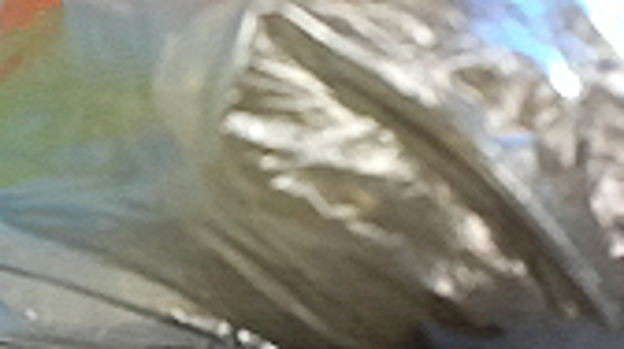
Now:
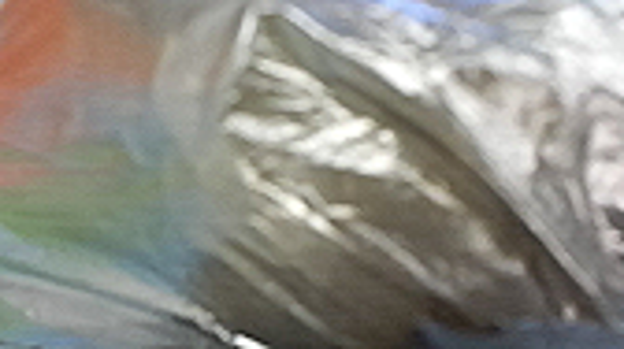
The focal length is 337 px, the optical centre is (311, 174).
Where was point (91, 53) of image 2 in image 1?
out of view
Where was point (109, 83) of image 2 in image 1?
out of view
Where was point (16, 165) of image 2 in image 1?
out of view
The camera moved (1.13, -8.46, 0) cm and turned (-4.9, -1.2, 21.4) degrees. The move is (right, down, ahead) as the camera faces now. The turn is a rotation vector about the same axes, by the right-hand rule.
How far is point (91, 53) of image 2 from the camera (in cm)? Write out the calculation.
Same point in image 1: out of view, so can't triangulate
Estimated depth ≈ 22.7 cm
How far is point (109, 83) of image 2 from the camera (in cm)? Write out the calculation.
Same point in image 1: out of view, so can't triangulate
Estimated depth ≈ 22.4 cm
